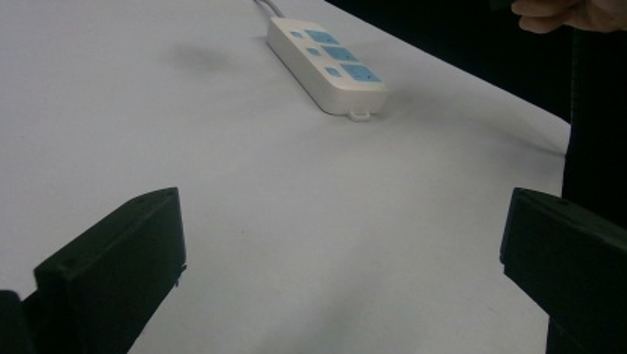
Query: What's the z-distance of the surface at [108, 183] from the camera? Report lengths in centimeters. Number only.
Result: 18.3
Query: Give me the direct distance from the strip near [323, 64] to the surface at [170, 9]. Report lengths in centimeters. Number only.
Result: 20.8
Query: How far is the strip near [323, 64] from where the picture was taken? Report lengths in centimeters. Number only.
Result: 32.1
